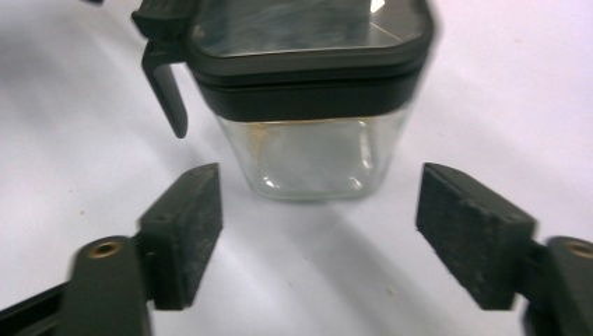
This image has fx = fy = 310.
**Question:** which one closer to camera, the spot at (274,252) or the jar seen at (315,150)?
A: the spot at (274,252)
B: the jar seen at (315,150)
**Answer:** A: the spot at (274,252)

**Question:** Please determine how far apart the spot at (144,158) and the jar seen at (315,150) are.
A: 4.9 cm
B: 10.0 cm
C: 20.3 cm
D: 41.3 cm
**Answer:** B: 10.0 cm

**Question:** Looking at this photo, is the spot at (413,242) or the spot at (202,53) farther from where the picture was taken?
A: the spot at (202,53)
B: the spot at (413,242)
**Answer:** B: the spot at (413,242)

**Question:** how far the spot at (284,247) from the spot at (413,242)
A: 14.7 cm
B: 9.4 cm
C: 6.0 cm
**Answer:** C: 6.0 cm

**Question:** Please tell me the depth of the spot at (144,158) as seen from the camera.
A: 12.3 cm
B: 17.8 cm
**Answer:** B: 17.8 cm

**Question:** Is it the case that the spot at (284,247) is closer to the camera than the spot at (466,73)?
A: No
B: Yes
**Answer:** B: Yes

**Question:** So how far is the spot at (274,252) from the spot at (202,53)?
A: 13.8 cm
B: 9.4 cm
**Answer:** B: 9.4 cm

